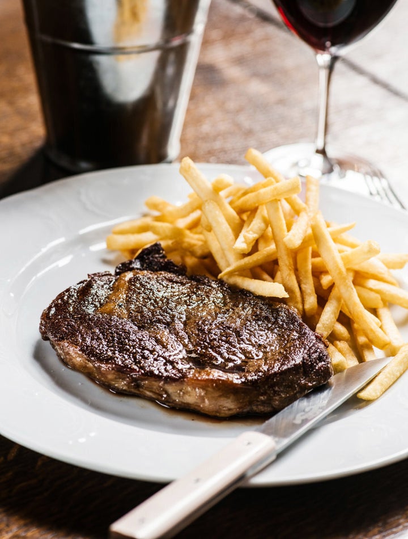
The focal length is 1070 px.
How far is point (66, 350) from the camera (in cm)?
53.6
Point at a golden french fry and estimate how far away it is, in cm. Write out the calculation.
Pixel: (345, 282)
Opposite edges: (312, 218), (381, 348)
Span in pixels = √((381 - 312)² + (348 - 218)²) = 147 px
Physical span ≈ 7.9 cm
Depth = focal length × physical span / span in pixels = 1070 × 7.9 / 147 = 57.5 cm
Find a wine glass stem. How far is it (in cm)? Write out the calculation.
Pixel: (323, 99)
Opposite edges: (320, 154), (324, 52)
Span in pixels = √((324 - 320)² + (154 - 52)²) = 102 px
Physical span ≈ 7.0 cm
Depth = focal length × physical span / span in pixels = 1070 × 7.0 / 102 = 73.4 cm
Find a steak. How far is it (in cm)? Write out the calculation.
Pixel: (185, 339)
Opposite edges: (46, 309), (332, 373)
Span in pixels = √((332 - 46)² + (373 - 309)²) = 293 px
Physical span ≈ 14.7 cm
Depth = focal length × physical span / span in pixels = 1070 × 14.7 / 293 = 53.7 cm
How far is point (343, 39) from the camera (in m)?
0.692
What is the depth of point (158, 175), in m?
0.692
